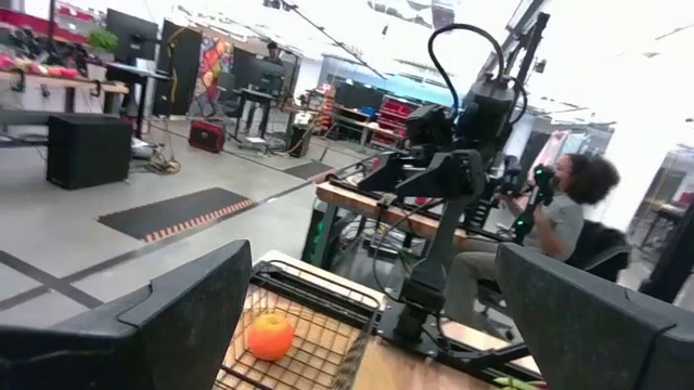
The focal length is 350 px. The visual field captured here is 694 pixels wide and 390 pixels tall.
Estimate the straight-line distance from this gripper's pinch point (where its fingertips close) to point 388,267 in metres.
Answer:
2.643

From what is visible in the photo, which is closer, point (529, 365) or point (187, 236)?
point (529, 365)

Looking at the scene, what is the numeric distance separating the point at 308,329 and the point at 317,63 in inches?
213.64

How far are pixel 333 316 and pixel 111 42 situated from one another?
3.788 metres

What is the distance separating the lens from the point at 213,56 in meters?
5.145

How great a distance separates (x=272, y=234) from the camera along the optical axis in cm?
306.0

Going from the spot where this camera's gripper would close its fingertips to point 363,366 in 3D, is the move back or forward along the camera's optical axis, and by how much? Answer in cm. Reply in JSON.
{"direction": "forward", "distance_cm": 52.0}

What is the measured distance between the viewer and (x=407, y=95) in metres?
5.384

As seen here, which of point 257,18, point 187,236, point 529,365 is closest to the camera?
point 529,365

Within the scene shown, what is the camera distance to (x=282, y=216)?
11.580 ft

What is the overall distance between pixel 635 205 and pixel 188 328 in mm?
5567

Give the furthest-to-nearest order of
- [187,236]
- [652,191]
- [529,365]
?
1. [652,191]
2. [187,236]
3. [529,365]

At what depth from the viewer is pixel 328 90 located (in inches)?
216.16

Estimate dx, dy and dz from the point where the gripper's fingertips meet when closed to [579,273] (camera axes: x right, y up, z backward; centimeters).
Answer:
(4.5, 0.1, 2.6)

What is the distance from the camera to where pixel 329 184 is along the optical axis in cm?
190.3

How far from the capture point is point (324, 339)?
2.204ft

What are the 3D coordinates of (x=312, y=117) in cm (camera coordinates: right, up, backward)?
(-57.9, 128.4, -561.2)

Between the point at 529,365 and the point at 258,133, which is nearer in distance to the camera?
the point at 529,365

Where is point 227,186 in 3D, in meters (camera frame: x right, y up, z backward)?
(-1.349, 0.122, -3.883)

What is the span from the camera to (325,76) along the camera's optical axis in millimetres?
5571

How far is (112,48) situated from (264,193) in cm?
201.7

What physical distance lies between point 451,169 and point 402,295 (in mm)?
323

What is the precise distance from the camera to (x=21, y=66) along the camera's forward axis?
258.3 cm

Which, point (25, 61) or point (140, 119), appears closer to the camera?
point (25, 61)

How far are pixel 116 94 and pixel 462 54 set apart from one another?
14.036 feet

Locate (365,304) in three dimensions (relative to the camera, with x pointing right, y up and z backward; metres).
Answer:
(0.038, -0.240, -0.785)

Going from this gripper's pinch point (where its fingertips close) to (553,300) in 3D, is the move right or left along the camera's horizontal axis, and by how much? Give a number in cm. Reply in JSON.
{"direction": "right", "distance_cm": 3.8}
